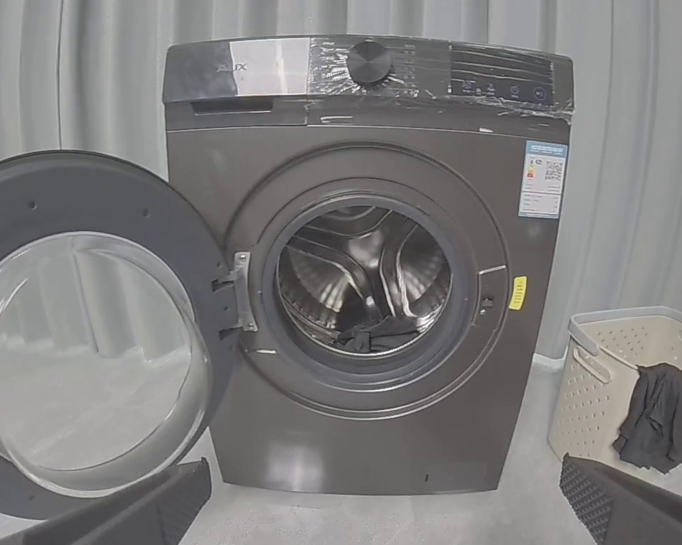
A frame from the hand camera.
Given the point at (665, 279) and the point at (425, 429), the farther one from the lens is the point at (665, 279).
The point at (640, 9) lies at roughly 780 mm from the camera.
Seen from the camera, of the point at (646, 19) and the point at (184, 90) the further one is the point at (646, 19).
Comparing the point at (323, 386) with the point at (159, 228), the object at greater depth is the point at (323, 386).
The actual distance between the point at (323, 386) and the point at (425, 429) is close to 206 mm.
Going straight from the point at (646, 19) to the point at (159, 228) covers 1409 mm.
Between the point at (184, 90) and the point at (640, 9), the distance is 1298 mm.
